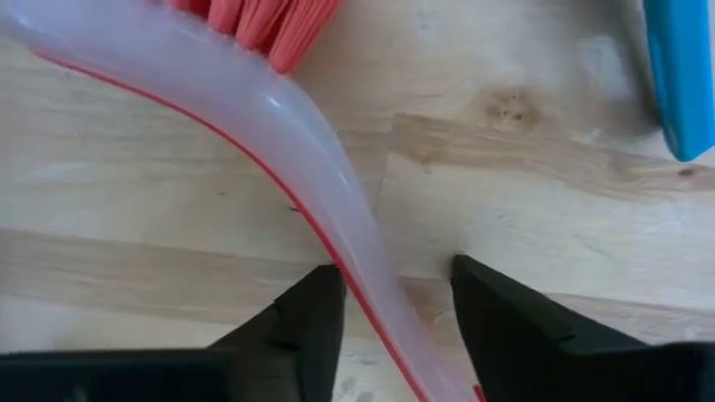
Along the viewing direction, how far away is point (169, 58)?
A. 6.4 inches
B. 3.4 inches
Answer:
B
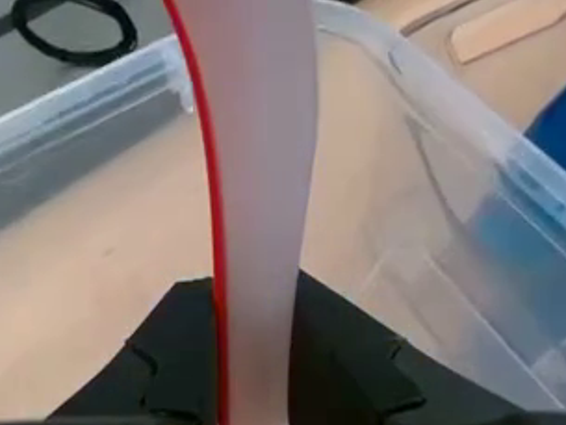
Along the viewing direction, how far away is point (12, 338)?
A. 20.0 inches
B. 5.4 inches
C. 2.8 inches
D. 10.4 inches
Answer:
D
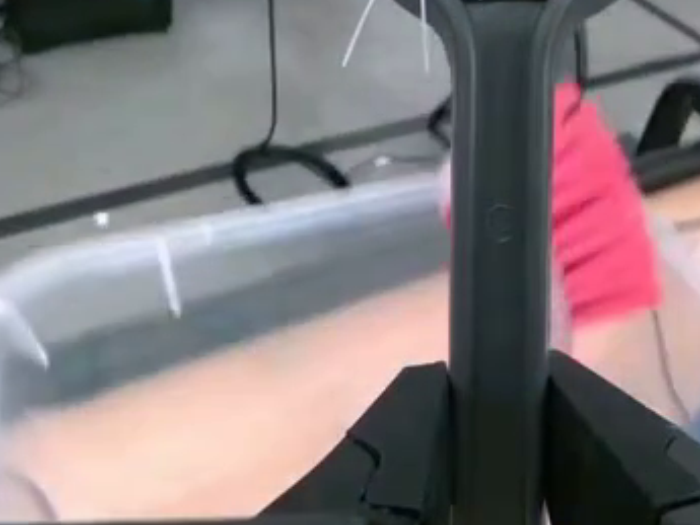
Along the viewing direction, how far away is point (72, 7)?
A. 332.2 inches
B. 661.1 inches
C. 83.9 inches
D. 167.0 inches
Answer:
C
